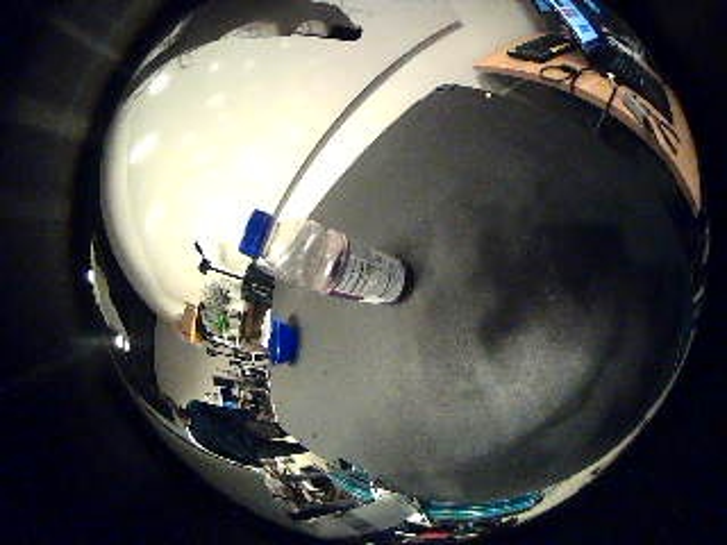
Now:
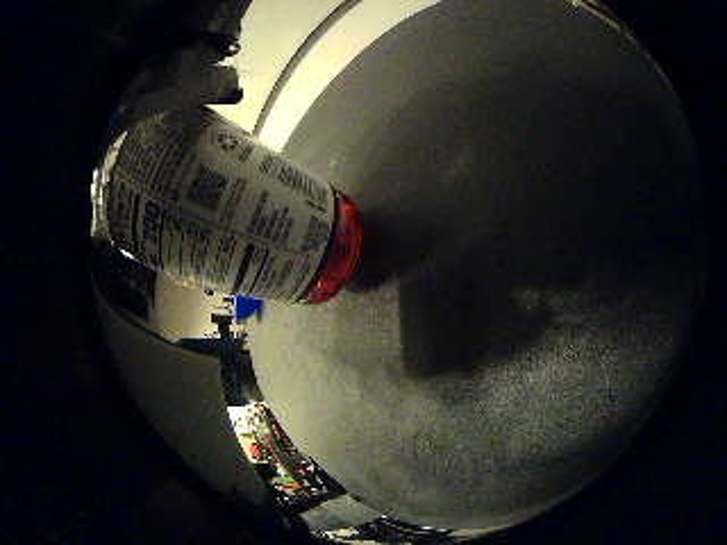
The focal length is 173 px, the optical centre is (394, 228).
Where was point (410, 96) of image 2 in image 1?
[383, 231]
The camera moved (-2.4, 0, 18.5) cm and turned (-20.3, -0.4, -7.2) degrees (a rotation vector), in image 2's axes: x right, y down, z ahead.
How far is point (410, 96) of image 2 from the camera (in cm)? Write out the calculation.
Match in image 1: (383, 231)
Lens distortion: too large to triangulate
Depth by eye: about 12.2 cm
